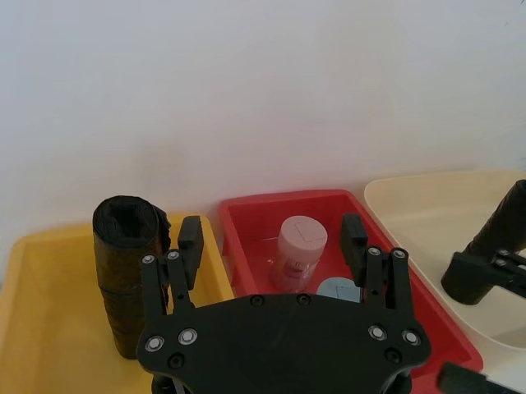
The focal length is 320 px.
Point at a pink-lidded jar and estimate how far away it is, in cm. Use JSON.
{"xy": [302, 240], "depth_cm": 34.2}
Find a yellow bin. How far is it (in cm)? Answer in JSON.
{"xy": [57, 348], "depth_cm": 29.5}
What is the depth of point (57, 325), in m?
0.31
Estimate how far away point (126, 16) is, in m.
0.23
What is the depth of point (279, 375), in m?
0.10
